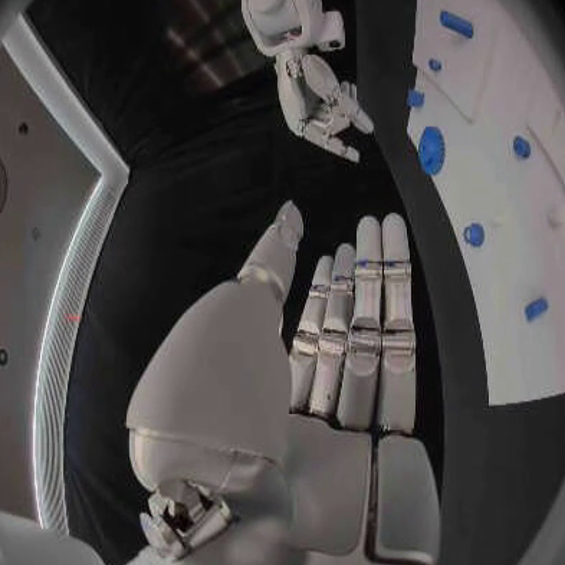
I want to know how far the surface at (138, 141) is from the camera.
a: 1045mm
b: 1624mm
a

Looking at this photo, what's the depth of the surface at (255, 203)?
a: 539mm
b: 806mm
b

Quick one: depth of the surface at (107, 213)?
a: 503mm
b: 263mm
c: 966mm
c

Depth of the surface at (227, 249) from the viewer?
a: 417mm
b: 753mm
b

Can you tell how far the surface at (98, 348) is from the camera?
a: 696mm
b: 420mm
a

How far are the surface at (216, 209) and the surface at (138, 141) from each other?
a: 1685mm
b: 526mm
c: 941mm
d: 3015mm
c

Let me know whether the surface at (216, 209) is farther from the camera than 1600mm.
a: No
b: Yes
a

